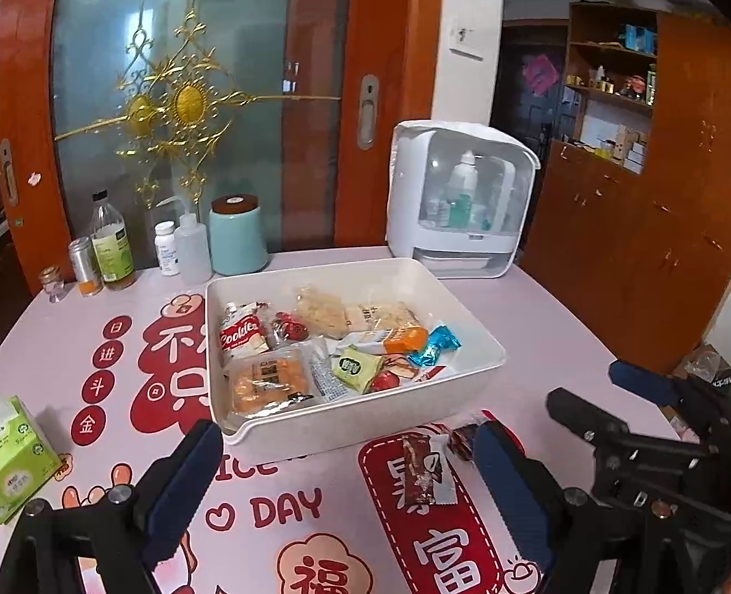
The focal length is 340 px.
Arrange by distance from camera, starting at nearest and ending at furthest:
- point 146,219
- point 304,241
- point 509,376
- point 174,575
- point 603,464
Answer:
1. point 603,464
2. point 174,575
3. point 509,376
4. point 146,219
5. point 304,241

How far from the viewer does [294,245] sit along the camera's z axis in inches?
29.95

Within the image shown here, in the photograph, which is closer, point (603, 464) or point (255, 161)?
point (603, 464)

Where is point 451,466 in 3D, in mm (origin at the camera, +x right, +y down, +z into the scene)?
(96, 179, 326)

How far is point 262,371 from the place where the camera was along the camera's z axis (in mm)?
326

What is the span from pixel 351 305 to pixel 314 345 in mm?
131

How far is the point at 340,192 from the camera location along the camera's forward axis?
70.7 cm

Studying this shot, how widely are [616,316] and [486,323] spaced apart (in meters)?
1.582

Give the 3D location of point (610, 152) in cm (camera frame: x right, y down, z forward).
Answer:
(143.7, -87.9, 148.3)

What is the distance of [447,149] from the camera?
0.558 meters

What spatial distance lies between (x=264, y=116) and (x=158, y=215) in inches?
11.72

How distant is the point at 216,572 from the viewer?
20.0cm

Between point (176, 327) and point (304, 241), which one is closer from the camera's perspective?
point (176, 327)

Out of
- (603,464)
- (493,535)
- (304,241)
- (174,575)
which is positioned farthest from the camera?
(304,241)

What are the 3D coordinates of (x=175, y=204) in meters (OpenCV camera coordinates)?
(-0.386, -0.201, 0.608)

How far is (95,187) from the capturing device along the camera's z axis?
51.1 cm

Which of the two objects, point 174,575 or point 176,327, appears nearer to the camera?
point 174,575

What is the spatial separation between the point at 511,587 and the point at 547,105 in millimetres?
3126

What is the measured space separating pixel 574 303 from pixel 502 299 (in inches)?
63.95

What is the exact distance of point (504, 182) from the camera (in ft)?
1.884

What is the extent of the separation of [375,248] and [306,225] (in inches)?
6.36

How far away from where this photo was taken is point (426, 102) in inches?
24.62

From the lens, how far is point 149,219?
0.602m
